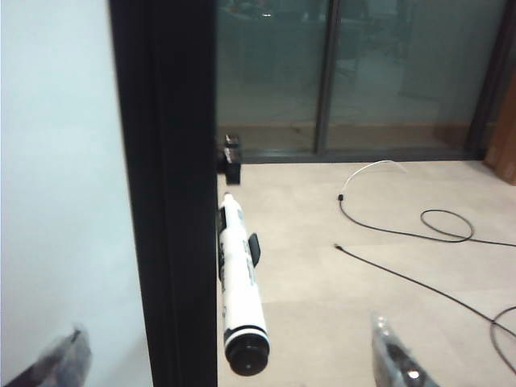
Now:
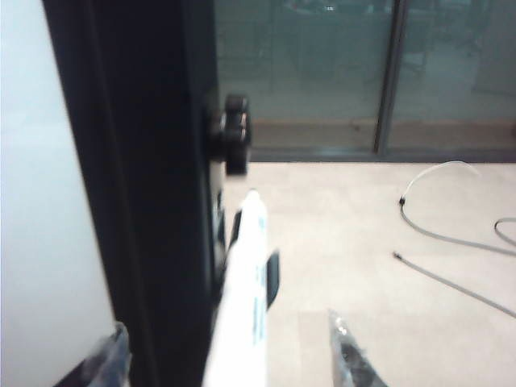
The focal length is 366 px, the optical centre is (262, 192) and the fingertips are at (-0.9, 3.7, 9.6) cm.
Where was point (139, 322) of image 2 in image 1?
[169, 284]
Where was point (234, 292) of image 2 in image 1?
[234, 255]
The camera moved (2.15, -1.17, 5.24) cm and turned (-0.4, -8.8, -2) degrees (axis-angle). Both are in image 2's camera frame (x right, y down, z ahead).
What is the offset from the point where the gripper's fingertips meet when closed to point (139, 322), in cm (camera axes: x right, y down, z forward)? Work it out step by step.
Match in image 1: (169, 284)
Lens distortion: small
With the camera's turn undone = (169, 284) rotated by (0.4, 8.8, 2) degrees = (224, 277)
Disparity in x = 224 − 139 = 85 px
Pixels from centre = 224 − 262 = -38 px
Depth = (focal length × move right − pixels from centre × move ahead) / disparity = (366 × 2.15 − (-38) × 5.24) / 85 = (786.9 − (-199.12)) / 85 = 986.02 / 85 = 11.6 cm
Right of the camera = (x − centre x) × depth / focal length = (139 − 262) × 11.6 / 366 = -3.9 cm
Down from the camera = (y − centre y) × depth / focal length = (322 − 192) × 11.6 / 366 = 4.1 cm
From the fingertips = (right, down, depth) − fingertips = (-3.9, 4.1, 11.6) − (-0.9, 3.7, 9.6) = (-3.0, 0.4, 2.0) cm
Between the fingers? maybe
